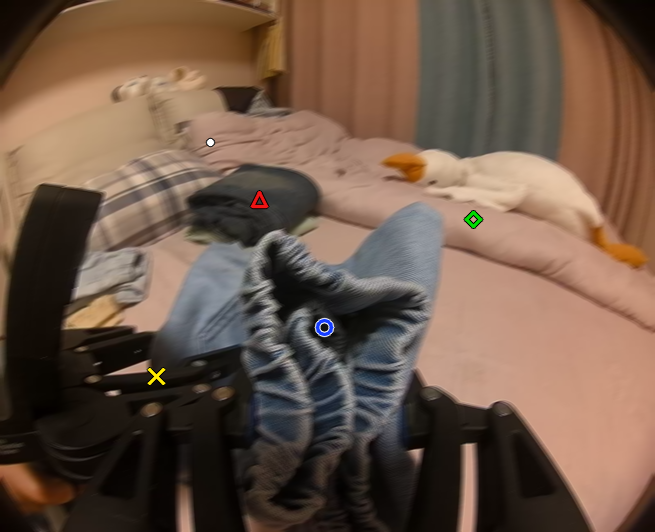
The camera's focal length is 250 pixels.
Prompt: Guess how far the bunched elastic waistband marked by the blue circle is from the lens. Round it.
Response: around 9 cm

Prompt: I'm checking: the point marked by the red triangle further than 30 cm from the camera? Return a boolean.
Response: true

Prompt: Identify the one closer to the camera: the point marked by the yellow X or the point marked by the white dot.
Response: the point marked by the yellow X

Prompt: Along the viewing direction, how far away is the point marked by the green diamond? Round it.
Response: around 45 cm

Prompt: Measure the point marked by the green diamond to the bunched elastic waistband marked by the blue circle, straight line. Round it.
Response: around 49 cm

